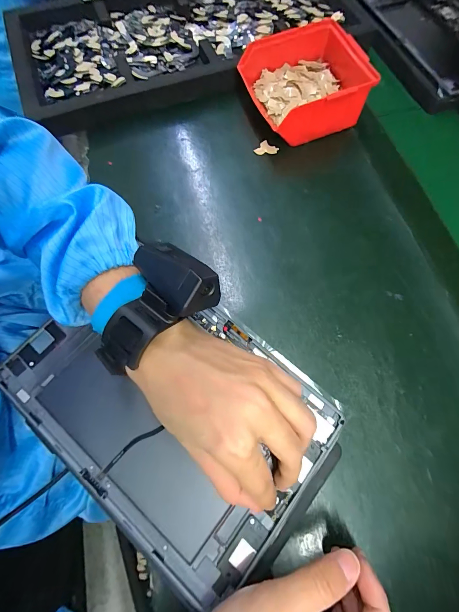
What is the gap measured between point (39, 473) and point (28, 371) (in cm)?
16.4

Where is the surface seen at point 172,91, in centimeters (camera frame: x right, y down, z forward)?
(-7.2, -27.7, 35.5)

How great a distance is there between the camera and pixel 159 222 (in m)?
0.341

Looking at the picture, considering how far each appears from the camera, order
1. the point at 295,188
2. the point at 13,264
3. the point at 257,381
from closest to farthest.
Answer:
the point at 257,381 < the point at 295,188 < the point at 13,264

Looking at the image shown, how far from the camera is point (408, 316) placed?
0.299 m

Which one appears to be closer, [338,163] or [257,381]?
[257,381]

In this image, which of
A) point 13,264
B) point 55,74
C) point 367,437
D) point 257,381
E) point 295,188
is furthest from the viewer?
point 13,264

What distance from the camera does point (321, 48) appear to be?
344 mm

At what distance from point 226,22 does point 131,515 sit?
2.025 ft

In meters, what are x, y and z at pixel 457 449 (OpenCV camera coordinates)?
(0.206, 0.126, 0.264)

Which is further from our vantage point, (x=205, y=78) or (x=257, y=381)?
(x=205, y=78)

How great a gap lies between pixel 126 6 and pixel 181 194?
12.95 inches

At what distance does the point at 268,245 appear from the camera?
1.059 ft

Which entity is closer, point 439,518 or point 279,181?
point 439,518

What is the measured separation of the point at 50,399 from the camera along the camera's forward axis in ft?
0.878

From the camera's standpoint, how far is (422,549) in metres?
0.252

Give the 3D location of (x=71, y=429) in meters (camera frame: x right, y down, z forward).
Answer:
(-0.127, 0.098, 0.261)

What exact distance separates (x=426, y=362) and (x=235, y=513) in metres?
0.221

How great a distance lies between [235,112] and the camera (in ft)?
1.183

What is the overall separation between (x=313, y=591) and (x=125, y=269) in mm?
250

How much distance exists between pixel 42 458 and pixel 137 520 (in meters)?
0.184

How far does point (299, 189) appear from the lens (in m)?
0.343

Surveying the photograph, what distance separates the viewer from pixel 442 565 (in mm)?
247
